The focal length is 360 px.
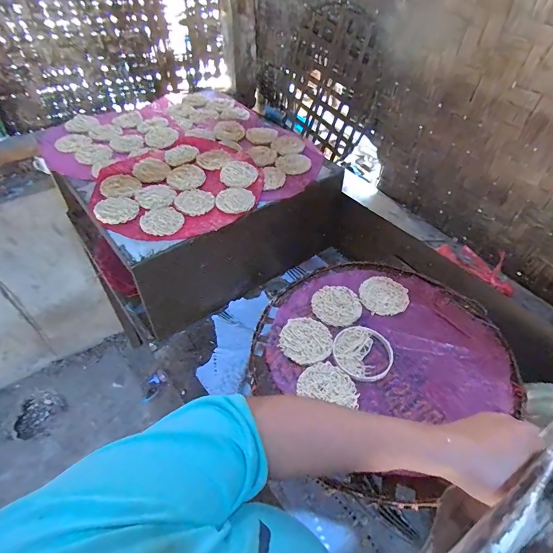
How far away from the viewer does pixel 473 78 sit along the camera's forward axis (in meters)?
0.716

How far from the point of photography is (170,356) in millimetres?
781

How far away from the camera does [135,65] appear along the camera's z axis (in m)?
1.173

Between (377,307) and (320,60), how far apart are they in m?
0.797

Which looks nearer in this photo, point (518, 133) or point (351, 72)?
point (518, 133)

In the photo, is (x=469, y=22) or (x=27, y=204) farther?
(x=27, y=204)

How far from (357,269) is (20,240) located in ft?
3.393

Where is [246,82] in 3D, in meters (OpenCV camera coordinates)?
(-0.110, -0.719, 1.348)

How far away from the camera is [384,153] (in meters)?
1.004

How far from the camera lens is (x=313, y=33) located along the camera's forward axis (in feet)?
3.371

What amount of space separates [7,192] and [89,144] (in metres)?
0.432

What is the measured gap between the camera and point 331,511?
1.924ft

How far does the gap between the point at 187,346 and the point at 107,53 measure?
3.144 feet

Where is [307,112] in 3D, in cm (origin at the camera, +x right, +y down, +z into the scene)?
(9.6, -51.6, 114.6)

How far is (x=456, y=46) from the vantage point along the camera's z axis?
2.365 ft

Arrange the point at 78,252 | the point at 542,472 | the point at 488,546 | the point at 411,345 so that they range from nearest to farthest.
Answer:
the point at 488,546, the point at 542,472, the point at 411,345, the point at 78,252

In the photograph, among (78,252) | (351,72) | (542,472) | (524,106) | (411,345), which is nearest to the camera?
(542,472)

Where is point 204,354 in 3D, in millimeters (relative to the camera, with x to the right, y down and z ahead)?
(-154, 167, 777)

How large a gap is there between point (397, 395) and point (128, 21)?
4.136 feet

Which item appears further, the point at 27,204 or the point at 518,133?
the point at 27,204

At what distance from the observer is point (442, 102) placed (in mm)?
798

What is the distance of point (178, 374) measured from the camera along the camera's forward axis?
0.761m

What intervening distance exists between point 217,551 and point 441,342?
458 millimetres
